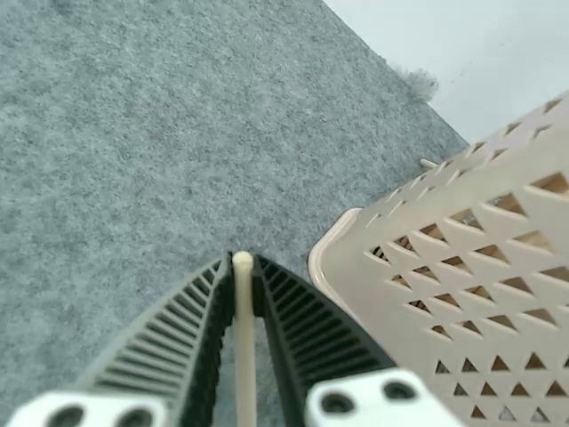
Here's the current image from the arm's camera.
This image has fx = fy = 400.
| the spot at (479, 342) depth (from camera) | 18.6 centimeters. |
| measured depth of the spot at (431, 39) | 35.3 centimeters. |
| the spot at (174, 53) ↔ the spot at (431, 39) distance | 23.3 centimeters. |
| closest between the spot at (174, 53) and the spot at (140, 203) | The spot at (140, 203). |
